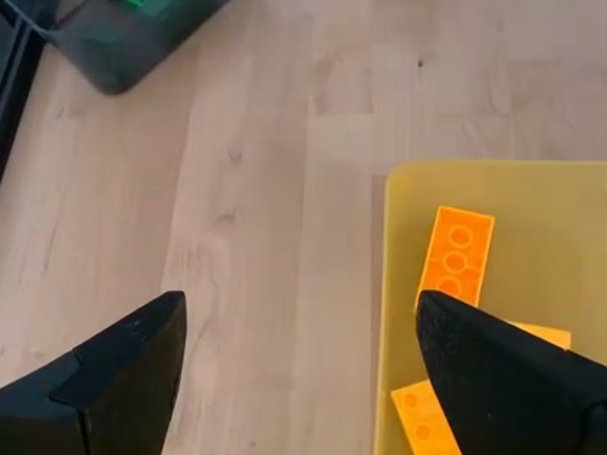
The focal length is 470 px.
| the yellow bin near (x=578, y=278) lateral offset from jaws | 6.8 in right |
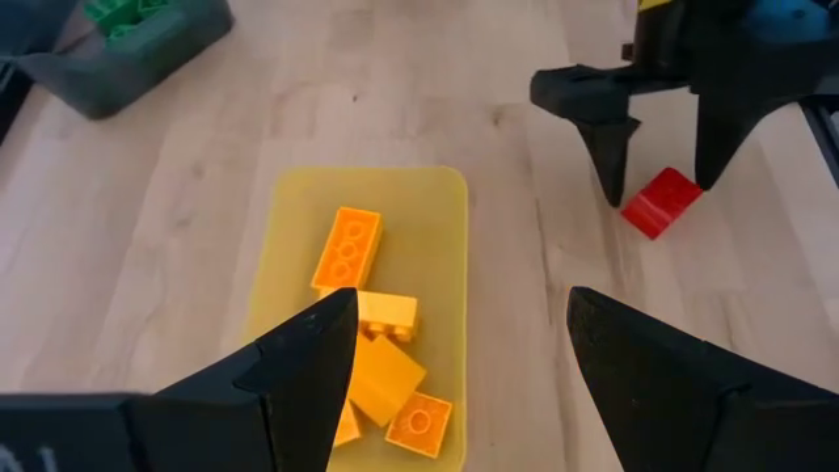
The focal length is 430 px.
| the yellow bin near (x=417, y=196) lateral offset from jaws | 0.6 in left |
